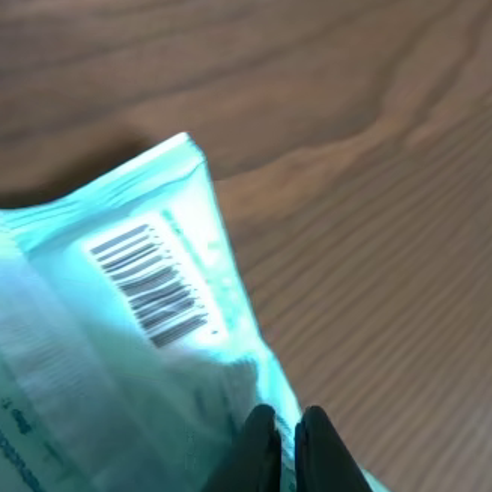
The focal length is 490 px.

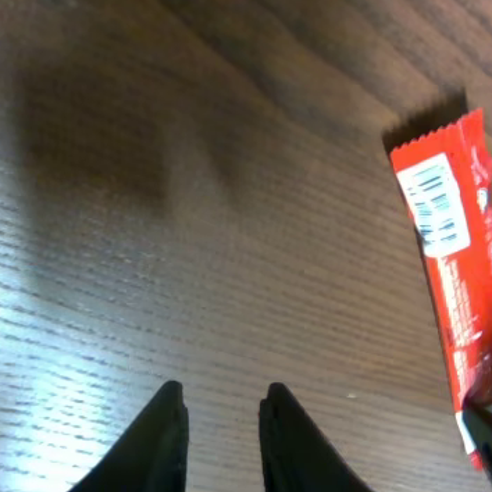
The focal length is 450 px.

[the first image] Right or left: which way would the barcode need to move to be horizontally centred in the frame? Right
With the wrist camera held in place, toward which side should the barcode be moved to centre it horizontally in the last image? Left
